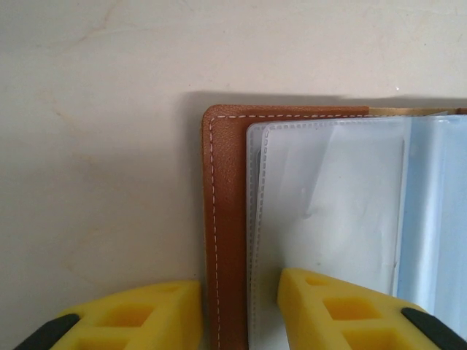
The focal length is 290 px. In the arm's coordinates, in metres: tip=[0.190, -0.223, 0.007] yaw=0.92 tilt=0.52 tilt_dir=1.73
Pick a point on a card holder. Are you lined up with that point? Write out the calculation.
Card holder: at (227, 219)
Where the gripper would land: (238, 281)
Gap right in the picture ≈ -0.006 m
Gap up in the picture ≈ 0.022 m
Picture right, in the arm's axes = (cos(yaw), sin(yaw)) = (cos(0.92), sin(0.92)) = (0.606, 0.796)
Picture up, in the arm's axes = (-sin(yaw), cos(yaw)) = (-0.796, 0.606)
Move = gap right × picture right + gap up × picture up = -0.006 × (0.606, 0.796) + 0.022 × (-0.796, 0.606) = (-0.021, 0.009) m
Target = tip + move = (0.190, -0.223) + (-0.021, 0.009) = (0.169, -0.214) m
Distance to move = √((-0.021)² + 0.009²) = 0.023 m
Lined up (within 0.02 m)? 0.023 ≥ 0.02, so no
